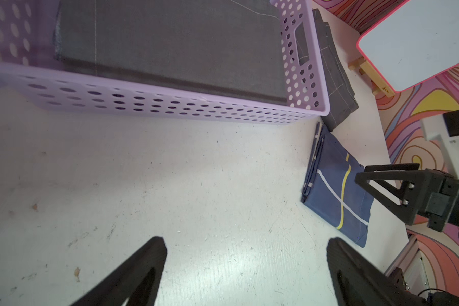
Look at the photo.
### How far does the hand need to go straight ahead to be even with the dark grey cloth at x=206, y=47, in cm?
The approach-axis offset between the TCP and the dark grey cloth at x=206, y=47 is 17.6 centimeters.

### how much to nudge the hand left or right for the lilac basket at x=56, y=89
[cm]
The side-to-side move that centers the gripper on the lilac basket at x=56, y=89 is 13.5 centimeters left.

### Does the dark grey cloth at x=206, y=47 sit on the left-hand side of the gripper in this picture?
Yes.

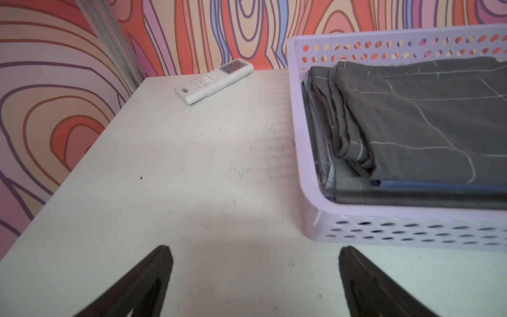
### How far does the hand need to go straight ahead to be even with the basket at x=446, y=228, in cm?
The approach-axis offset between the TCP and the basket at x=446, y=228 is 2.1 centimeters.

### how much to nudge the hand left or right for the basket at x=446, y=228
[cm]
The side-to-side move that centers the gripper on the basket at x=446, y=228 is 12.7 centimeters right.

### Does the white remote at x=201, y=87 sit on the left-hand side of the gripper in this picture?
Yes.

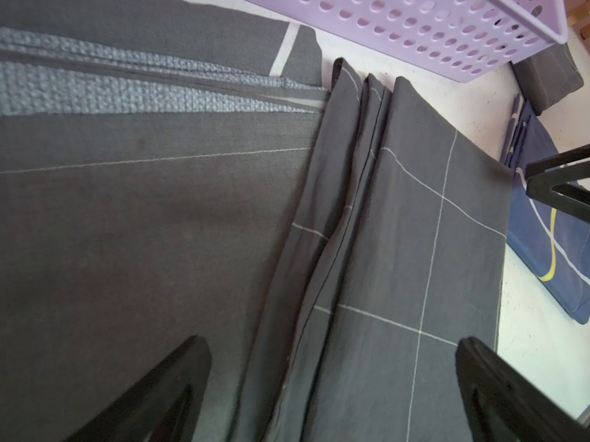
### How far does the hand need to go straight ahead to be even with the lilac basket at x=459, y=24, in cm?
The approach-axis offset between the TCP and the lilac basket at x=459, y=24 is 15.8 centimeters.

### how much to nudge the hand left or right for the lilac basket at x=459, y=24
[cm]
The side-to-side move that centers the gripper on the lilac basket at x=459, y=24 is 9.2 centimeters right.

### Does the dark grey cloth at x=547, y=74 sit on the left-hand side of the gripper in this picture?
No.

